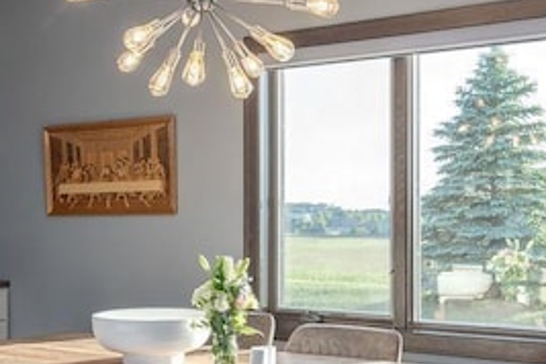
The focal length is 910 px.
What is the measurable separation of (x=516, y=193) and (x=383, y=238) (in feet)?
2.00

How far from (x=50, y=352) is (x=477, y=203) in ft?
5.99

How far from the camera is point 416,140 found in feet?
13.0

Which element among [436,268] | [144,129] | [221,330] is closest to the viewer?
[221,330]

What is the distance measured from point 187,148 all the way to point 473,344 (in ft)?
5.51

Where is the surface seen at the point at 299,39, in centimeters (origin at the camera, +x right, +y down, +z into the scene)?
(12, -64, 416)

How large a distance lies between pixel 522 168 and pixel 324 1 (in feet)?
4.74

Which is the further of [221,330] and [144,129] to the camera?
[144,129]

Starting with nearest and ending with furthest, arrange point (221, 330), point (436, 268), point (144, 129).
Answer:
point (221, 330)
point (436, 268)
point (144, 129)

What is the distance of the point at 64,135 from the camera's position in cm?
491

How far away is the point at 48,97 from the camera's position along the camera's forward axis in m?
5.02

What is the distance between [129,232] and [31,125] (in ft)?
3.12

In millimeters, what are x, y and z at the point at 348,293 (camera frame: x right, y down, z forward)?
(337, 502, 4087)

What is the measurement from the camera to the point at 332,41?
13.3 ft

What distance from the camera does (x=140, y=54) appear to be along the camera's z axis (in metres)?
2.78

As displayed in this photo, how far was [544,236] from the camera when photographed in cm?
363

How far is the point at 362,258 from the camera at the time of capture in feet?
13.3

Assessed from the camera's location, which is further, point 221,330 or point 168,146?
point 168,146

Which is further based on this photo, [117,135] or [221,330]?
[117,135]

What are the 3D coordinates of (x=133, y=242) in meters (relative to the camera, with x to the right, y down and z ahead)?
(-0.72, 0.31, 4.66)

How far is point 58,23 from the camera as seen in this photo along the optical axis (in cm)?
498

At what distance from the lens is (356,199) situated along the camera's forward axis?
13.5ft

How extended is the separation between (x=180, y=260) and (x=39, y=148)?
3.89 feet
